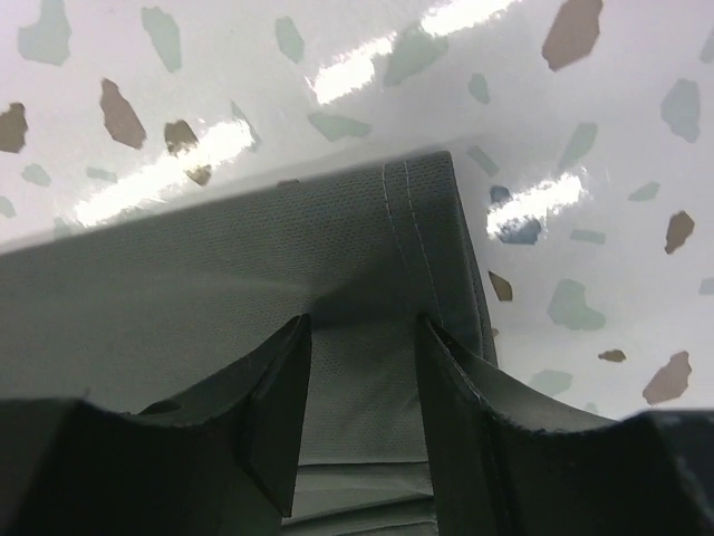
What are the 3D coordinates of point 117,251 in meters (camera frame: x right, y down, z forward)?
(-0.087, -0.008, 0.152)

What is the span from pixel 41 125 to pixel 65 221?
0.032 m

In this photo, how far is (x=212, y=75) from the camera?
5.01 inches

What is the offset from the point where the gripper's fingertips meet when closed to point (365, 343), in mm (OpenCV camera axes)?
(1, 6, 6)

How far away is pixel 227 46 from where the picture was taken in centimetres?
12.4

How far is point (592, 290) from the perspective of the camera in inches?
5.53

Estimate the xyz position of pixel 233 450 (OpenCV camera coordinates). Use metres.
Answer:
(-0.019, 0.026, 0.064)

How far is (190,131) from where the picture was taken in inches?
5.29

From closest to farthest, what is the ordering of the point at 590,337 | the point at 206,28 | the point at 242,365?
the point at 242,365
the point at 206,28
the point at 590,337

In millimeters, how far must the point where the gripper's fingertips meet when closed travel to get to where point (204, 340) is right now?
60

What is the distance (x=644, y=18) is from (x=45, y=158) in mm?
182

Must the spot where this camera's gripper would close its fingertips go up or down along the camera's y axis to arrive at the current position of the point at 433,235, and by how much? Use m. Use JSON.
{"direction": "up", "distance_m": 0.030}

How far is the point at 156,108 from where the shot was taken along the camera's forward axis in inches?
5.23

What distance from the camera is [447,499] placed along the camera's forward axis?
0.300 ft

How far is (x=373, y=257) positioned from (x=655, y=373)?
10.5 centimetres

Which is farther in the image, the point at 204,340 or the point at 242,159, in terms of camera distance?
the point at 204,340

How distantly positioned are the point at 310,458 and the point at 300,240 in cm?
9.4

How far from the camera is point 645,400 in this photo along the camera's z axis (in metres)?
0.154

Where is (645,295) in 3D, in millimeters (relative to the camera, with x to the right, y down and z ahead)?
(89, 7, 139)

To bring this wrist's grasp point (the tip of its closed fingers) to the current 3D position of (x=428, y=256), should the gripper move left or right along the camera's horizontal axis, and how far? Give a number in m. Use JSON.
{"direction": "right", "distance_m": 0.021}

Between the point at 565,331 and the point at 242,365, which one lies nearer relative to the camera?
the point at 242,365

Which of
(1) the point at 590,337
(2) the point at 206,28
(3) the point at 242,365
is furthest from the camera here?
(1) the point at 590,337

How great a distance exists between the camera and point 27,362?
17.8cm

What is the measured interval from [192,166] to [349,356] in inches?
3.25

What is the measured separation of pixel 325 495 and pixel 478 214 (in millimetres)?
135

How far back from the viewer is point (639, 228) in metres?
0.131
